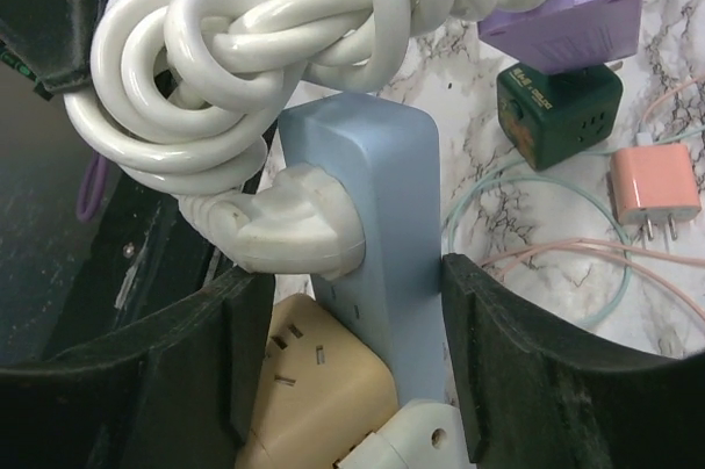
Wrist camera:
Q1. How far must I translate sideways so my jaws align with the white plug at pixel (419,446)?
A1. 0.017 m right.

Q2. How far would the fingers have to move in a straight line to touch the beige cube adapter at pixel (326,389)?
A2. 0.042 m.

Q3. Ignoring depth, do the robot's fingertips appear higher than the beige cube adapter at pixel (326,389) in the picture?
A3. Yes.

